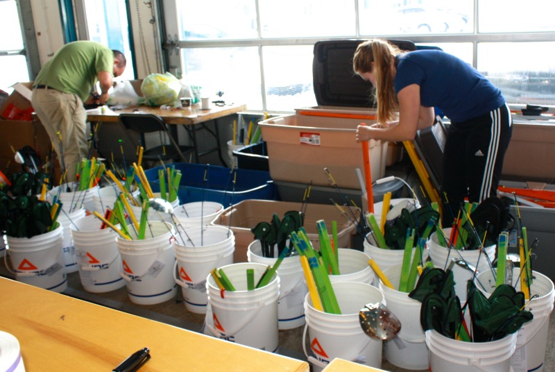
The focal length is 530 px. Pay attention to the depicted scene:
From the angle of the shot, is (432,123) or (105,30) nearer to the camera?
(432,123)

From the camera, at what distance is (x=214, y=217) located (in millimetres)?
2188

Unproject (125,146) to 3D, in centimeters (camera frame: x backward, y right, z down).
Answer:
(-497, -144, -37)

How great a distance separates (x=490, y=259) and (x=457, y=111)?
0.75 meters

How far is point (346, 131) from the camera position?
2455 mm

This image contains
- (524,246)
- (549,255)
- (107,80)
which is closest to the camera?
(524,246)

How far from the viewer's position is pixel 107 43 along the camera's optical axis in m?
5.11

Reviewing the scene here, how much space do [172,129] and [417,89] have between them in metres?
2.82

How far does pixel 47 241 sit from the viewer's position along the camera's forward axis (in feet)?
6.60

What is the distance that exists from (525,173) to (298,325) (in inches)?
60.3

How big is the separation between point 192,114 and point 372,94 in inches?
54.5

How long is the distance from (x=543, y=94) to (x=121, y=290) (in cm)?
279

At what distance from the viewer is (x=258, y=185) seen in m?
3.01

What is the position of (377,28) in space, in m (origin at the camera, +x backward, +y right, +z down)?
(-3.71, 0.71, -1.11)

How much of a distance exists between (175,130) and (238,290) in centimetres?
300

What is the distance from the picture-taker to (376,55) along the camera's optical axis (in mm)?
2156

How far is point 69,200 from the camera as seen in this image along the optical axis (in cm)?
245

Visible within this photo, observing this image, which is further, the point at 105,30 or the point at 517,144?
the point at 105,30

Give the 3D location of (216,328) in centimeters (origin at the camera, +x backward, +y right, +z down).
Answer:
(-154, -18, 42)

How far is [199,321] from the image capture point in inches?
71.5

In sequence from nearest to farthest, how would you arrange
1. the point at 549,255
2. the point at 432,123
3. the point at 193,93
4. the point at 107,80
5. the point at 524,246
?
the point at 524,246, the point at 549,255, the point at 432,123, the point at 107,80, the point at 193,93

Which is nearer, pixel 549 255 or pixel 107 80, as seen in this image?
pixel 549 255

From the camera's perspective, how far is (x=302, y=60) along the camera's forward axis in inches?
163
